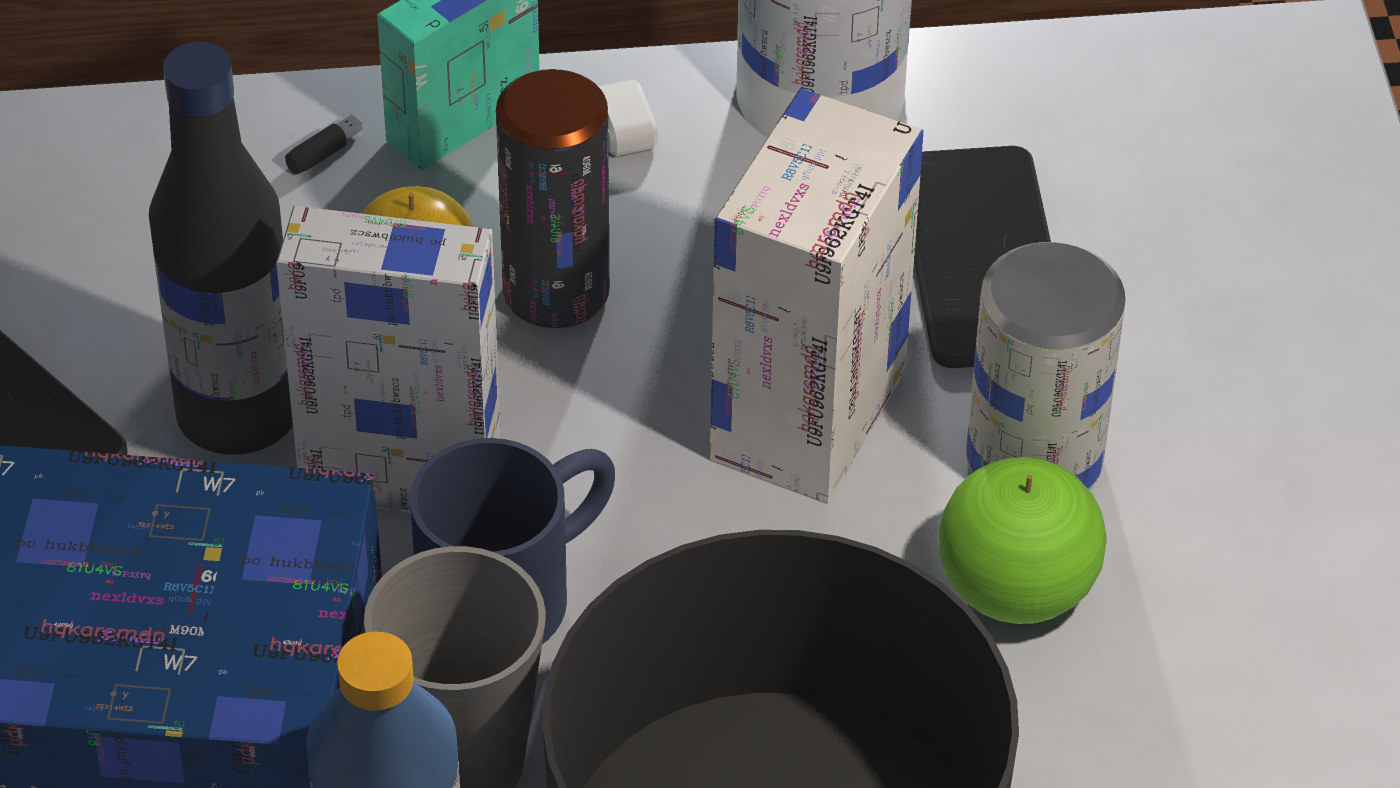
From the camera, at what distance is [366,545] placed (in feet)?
5.82

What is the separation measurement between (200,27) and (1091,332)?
30.67 inches

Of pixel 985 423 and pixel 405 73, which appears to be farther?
pixel 405 73

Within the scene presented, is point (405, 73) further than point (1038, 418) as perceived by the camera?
Yes

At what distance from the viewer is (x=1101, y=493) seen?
190.0 cm

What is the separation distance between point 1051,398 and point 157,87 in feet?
1.74

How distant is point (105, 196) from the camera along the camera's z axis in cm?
202.0

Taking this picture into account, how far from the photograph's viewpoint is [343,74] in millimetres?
2080

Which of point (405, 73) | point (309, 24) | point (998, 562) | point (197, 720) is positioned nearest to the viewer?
point (197, 720)

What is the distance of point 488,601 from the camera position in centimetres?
175.3

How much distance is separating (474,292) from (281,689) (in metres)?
0.20

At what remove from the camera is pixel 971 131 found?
2.06 metres

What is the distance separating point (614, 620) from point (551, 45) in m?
0.77

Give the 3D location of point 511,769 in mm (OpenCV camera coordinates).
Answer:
(-84, 166, 1765)

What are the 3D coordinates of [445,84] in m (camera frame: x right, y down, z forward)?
(-0.128, -0.156, 2.004)

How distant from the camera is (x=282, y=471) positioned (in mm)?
1781

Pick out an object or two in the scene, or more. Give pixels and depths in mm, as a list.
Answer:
- can (554, 197): 1890 mm
- plug (629, 118): 2034 mm

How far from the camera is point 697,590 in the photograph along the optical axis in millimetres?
1751
